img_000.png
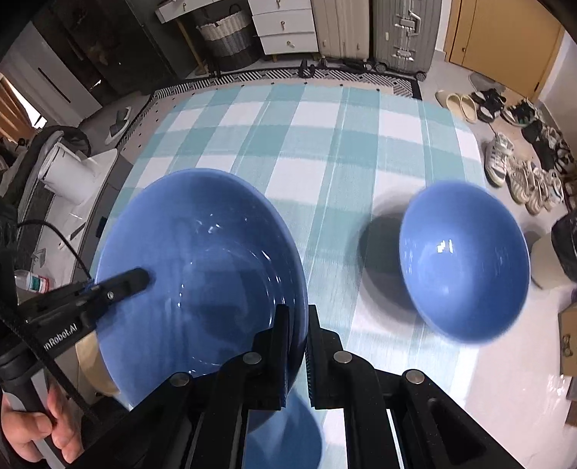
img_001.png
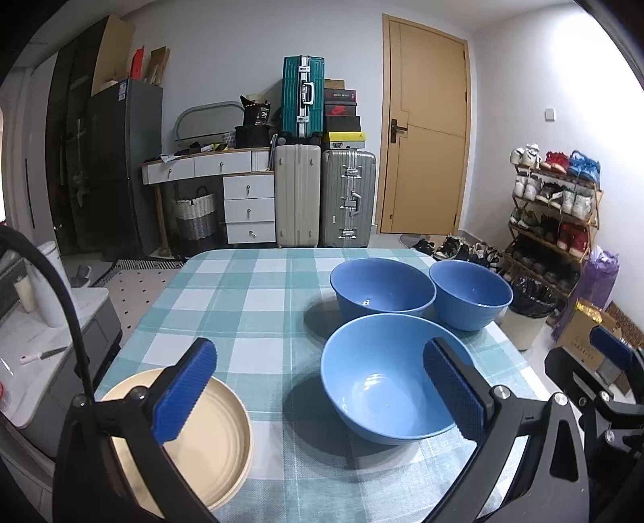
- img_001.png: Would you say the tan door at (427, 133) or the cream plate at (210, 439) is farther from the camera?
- The tan door
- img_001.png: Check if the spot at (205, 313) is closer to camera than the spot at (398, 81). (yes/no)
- Yes
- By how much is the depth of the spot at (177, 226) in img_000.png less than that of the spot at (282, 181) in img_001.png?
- 131.9 centimeters
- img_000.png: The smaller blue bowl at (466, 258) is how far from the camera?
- Approximately 23.2 centimeters
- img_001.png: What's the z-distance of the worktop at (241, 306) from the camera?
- Approximately 44.4 centimeters
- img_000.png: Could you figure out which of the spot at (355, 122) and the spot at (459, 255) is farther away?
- The spot at (355, 122)
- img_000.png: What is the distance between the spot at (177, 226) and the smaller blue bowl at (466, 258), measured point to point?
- Approximately 31.8 centimeters
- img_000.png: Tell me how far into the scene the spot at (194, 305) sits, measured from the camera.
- Approximately 18.1 centimeters
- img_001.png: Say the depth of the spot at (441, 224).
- Approximately 225.8 centimeters
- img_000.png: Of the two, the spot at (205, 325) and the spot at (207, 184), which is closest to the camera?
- The spot at (207, 184)
